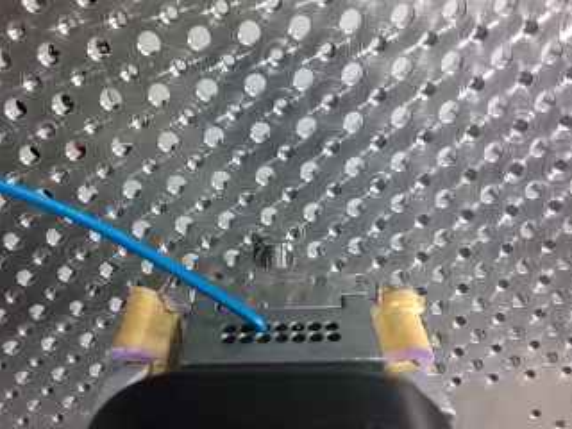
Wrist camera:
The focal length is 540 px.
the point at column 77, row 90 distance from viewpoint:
219 millimeters
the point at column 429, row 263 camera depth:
262 millimeters
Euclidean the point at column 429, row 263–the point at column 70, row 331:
182 millimeters
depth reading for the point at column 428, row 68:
223 millimeters
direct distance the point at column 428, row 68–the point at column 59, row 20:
146 millimeters
